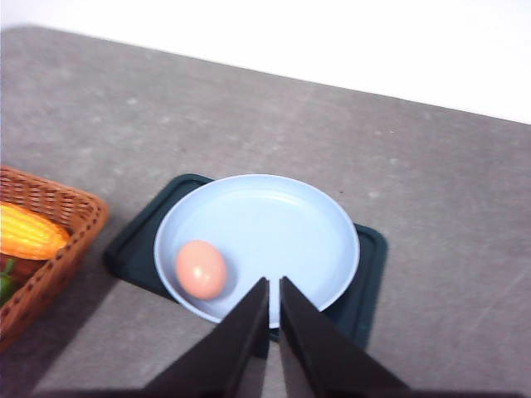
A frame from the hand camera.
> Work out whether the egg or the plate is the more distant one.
The plate.
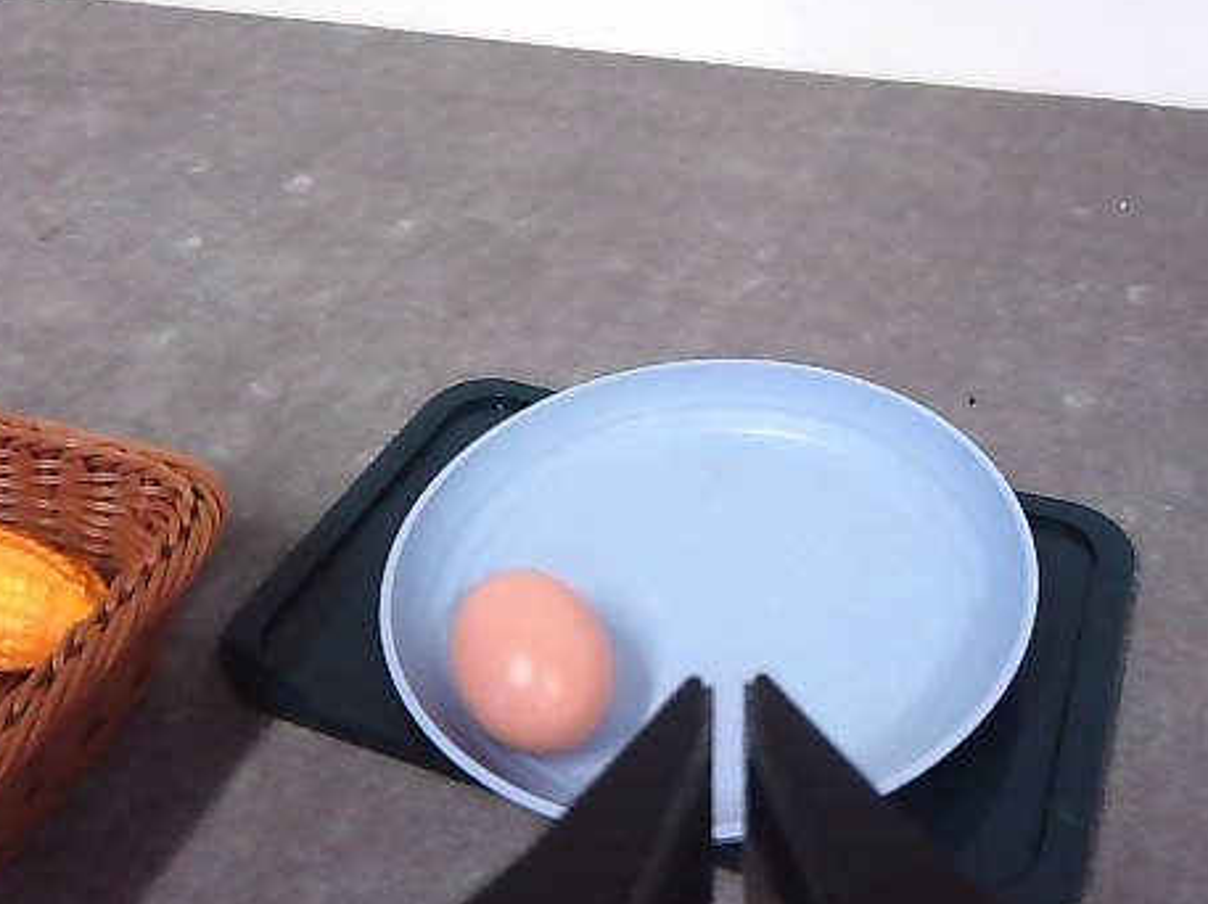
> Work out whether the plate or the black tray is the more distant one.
The plate.
